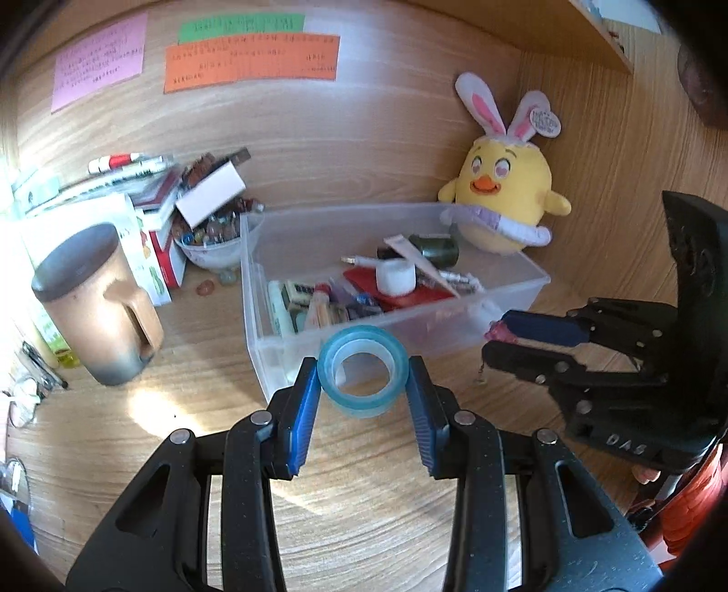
Which is at less depth: the light-blue tape roll or the pink charm?
=> The light-blue tape roll.
Looking at the picture, what's the actual width of the light-blue tape roll? [cm]
=> 3.8 centimeters.
Can you tell how far the yellow plush chick is from the camera? [cm]
=> 31.4 centimeters.
